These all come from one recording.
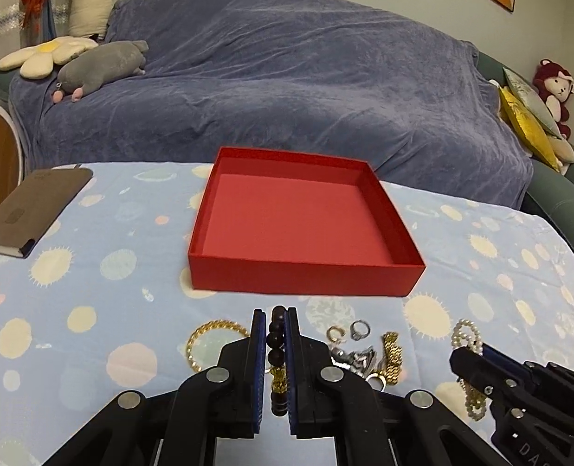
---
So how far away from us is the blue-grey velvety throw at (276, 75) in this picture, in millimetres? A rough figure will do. 1059 millimetres
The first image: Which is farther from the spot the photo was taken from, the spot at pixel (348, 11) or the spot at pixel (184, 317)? The spot at pixel (348, 11)
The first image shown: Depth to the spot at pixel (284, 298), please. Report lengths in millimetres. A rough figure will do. 284 millimetres
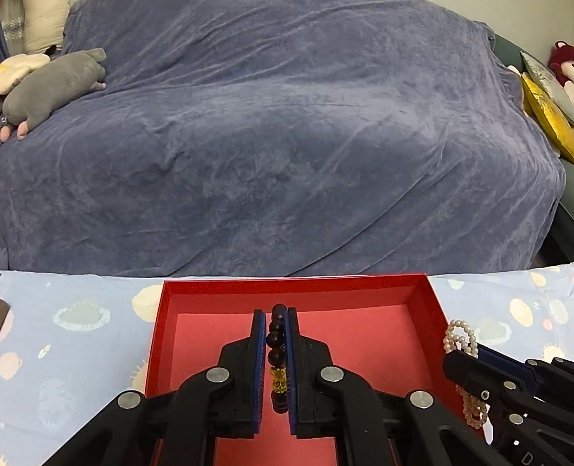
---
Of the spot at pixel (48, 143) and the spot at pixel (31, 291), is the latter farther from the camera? No
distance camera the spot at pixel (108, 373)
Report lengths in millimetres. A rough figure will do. 197 millimetres
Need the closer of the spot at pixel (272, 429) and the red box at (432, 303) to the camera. The spot at pixel (272, 429)
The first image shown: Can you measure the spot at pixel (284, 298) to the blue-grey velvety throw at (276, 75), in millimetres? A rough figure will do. 1056 millimetres
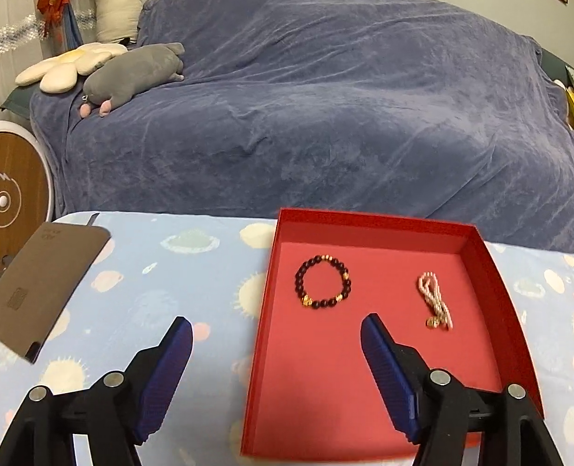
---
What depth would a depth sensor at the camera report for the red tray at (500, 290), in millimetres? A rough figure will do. 231 millimetres
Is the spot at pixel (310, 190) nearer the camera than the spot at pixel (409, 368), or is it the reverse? The spot at pixel (409, 368)
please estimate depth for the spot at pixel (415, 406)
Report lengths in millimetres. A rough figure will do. 63 millimetres
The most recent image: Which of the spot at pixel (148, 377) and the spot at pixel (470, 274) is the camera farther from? The spot at pixel (470, 274)
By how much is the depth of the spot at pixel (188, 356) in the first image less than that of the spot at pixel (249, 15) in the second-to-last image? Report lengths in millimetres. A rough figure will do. 561 millimetres
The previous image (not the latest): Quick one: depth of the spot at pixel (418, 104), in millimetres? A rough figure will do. 809 millimetres
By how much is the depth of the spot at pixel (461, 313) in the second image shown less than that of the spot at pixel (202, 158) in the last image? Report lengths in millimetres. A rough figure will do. 484 millimetres
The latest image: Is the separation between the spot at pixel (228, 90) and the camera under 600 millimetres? No
